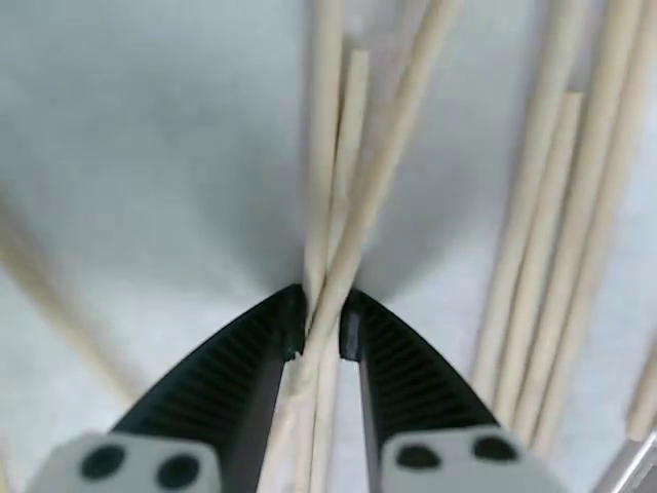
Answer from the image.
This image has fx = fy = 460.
1. From where this photo was taken, how far away is pixel (34, 405)?
It's about 155 mm away.
2. Range to pixel (148, 97)?
Approximately 107 mm.
3. What's the range from the camera to pixel (25, 430)?
Roughly 162 mm.
